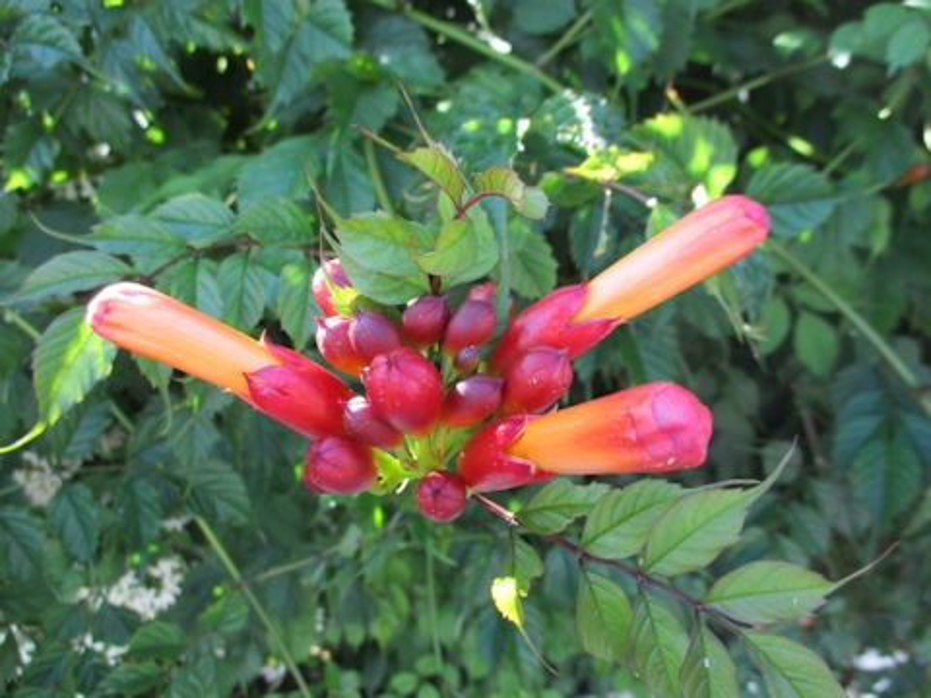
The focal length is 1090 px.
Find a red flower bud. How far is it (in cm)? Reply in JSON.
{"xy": [621, 433], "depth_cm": 18.8}
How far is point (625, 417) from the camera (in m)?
0.188
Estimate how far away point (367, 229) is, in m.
0.198
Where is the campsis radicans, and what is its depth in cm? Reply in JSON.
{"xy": [460, 371], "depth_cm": 21.6}
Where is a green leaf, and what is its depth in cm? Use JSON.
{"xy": [701, 526], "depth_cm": 21.5}
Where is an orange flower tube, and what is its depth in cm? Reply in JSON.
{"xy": [222, 357], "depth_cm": 20.9}
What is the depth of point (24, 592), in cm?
31.3
